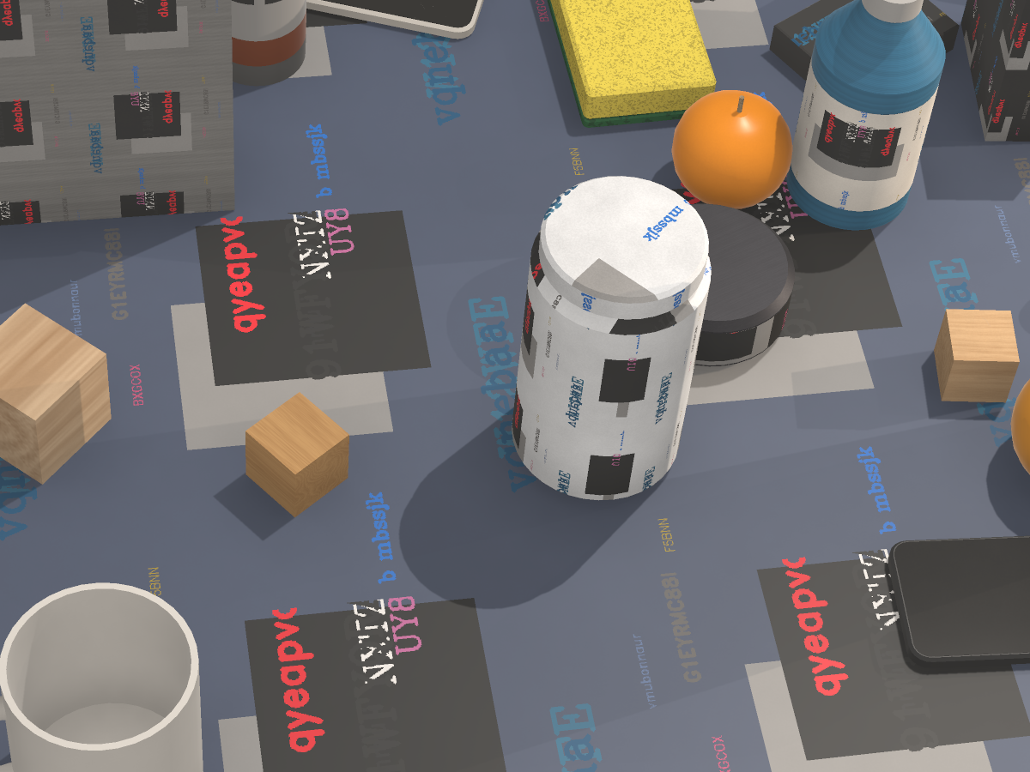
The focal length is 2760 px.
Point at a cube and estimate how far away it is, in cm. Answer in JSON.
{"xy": [48, 393], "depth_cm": 128.5}
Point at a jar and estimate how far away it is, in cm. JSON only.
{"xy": [609, 336], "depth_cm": 122.6}
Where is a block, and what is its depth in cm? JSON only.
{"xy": [297, 454], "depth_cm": 129.2}
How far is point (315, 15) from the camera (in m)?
1.521
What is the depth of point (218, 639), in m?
1.267
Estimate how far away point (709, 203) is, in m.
1.437
